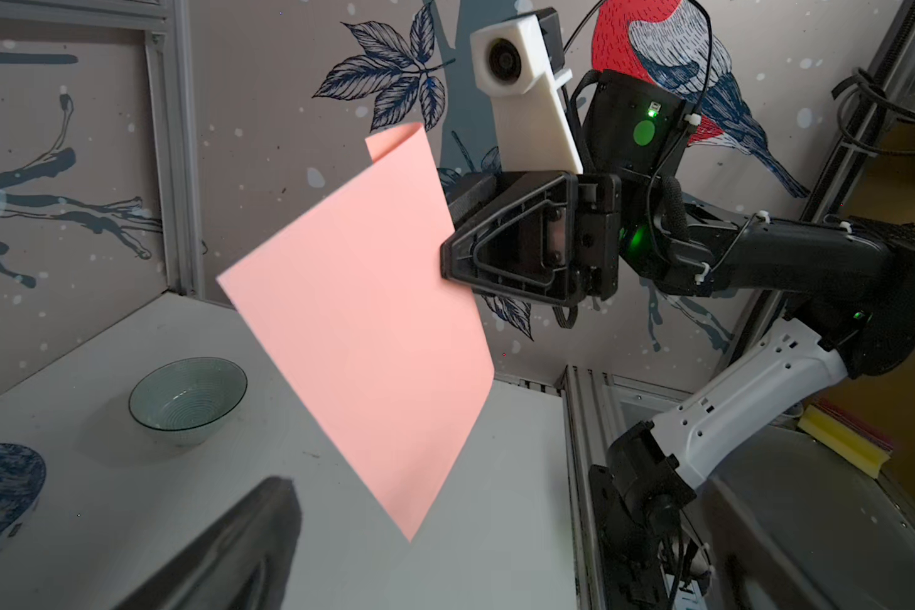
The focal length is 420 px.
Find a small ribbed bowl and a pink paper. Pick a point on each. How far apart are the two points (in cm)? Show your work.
Small ribbed bowl: pixel (182, 401), depth ≈ 52.3 cm
Pink paper: pixel (367, 330), depth ≈ 14.2 cm
Gap across the image ≈ 38.1 cm
Depth gap = 52.3 - 14.2 = 38.1 cm
Distance = sqrt(gap across the image^2 + depth gap^2) = sqrt(38.1^2 + 38.1^2) = 53.9 cm
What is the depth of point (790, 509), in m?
0.632
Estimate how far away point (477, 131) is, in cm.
66.5
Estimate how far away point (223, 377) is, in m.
0.544
